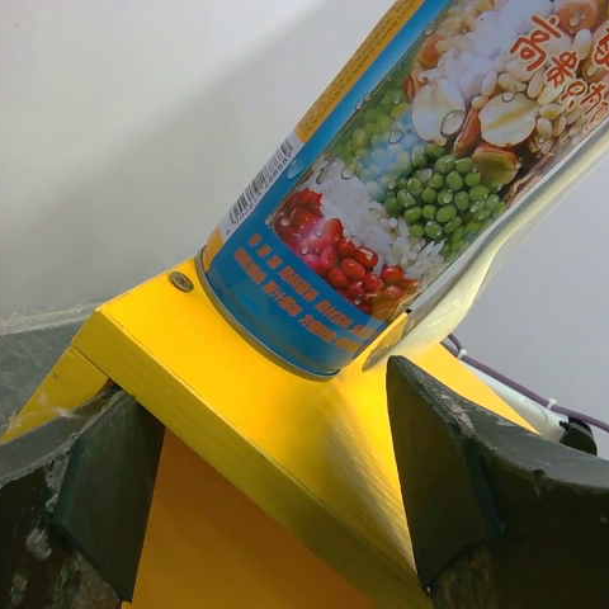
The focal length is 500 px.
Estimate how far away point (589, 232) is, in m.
0.65
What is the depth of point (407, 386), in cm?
12.1
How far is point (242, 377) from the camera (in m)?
0.12
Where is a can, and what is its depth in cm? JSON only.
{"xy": [466, 98], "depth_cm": 11.5}
